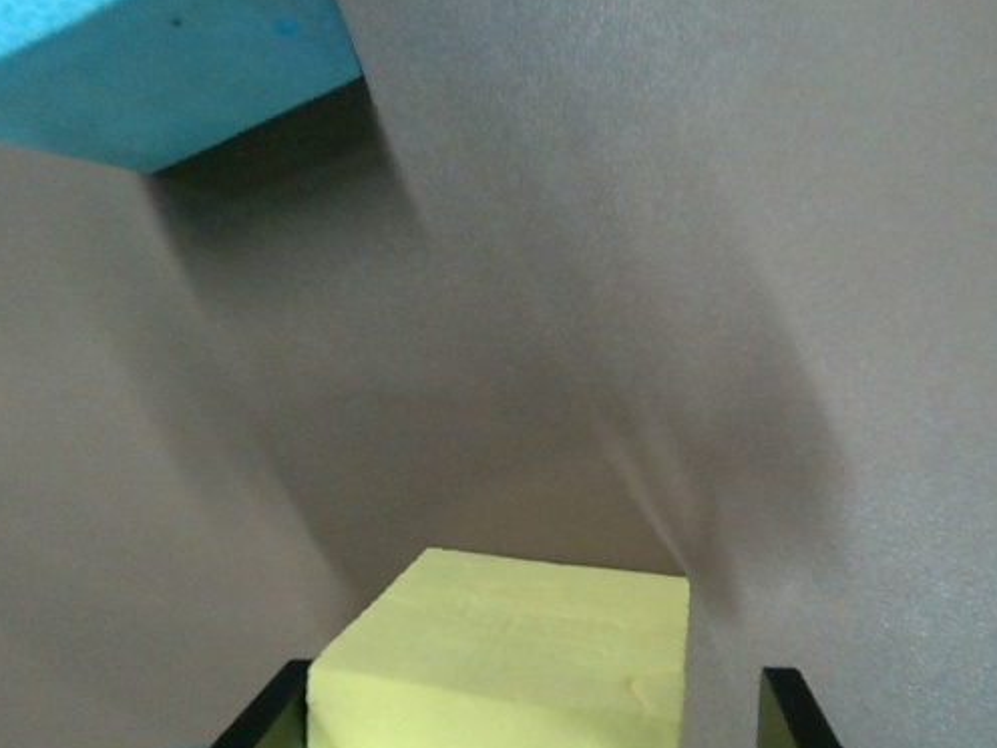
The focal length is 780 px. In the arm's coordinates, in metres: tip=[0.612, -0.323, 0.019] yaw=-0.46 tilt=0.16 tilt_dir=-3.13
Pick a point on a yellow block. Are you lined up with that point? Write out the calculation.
Yellow block: at (495, 710)
Where the gripper would land: (544, 711)
Error right in the picture ≈ 0.001 m
Error up in the picture ≈ 0.021 m
Picture right, in the arm's axes = (cos(yaw), sin(yaw)) = (cos(-0.46), sin(-0.46)) = (0.896, -0.444)
Picture up, in the arm's axes = (-sin(yaw), cos(yaw)) = (0.444, 0.896)
Move = error right * picture right + error up * picture up = 0.001 * (0.896, -0.444) + 0.021 * (0.444, 0.896) = (0.010, 0.018) m
Target = tip + move = (0.612, -0.323) + (0.010, 0.018) = (0.622, -0.305) m
Distance to move = sqrt(0.010^2 + 0.018^2) = 0.021 m
Lined up (within 0.02 m)? 0.021 >= 0.02, so no
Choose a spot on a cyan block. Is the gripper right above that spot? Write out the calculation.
Cyan block: at (111, 45)
Where the gripper would land: (544, 711)
Error right in the picture ≈ -0.061 m
Error up in the picture ≈ 0.128 m
Picture right, in the arm's axes = (cos(yaw), sin(yaw)) = (cos(-0.46), sin(-0.46)) = (0.896, -0.444)
Picture up, in the arm's axes = (-sin(yaw), cos(yaw)) = (0.444, 0.896)
Move = error right * picture right + error up * picture up = -0.061 * (0.896, -0.444) + 0.128 * (0.444, 0.896) = (0.002, 0.142) m
Target = tip + move = (0.612, -0.323) + (0.002, 0.142) = (0.614, -0.181) m
Distance to move = sqrt(0.002^2 + 0.142^2) = 0.142 m
Lined up (within 0.02 m)? 0.142 >= 0.02, so no
